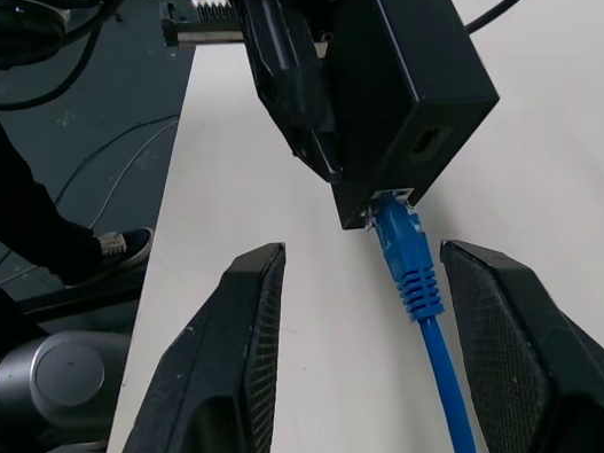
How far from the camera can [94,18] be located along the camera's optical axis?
0.270 meters

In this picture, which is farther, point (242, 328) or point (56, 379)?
point (56, 379)

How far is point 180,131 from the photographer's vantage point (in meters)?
0.341

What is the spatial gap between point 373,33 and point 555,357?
7.4cm

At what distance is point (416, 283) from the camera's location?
117mm

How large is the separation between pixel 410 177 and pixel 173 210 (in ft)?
0.692

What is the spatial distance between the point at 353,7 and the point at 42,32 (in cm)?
23.1

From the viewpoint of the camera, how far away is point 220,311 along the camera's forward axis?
7.1cm

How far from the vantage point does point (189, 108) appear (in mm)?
356

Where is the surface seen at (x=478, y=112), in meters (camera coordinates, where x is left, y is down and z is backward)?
(-0.038, -0.024, -0.095)

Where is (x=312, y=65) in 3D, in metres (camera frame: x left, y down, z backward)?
(-0.003, -0.045, -0.125)

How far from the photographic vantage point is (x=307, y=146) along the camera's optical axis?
0.421 feet

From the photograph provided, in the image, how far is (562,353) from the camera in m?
0.060

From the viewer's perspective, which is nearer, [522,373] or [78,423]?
[522,373]

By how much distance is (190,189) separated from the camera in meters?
0.303

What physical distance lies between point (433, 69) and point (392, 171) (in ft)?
0.088

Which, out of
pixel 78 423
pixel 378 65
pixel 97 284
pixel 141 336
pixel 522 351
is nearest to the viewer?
pixel 522 351

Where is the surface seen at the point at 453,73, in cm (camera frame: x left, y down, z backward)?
(-3.1, -3.2, -9.2)

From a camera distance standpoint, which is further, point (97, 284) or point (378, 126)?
point (97, 284)

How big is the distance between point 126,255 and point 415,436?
94.0cm

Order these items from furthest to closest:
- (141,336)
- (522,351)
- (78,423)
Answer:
(78,423) → (141,336) → (522,351)

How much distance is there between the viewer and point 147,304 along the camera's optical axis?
0.260 metres

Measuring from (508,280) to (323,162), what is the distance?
0.065m
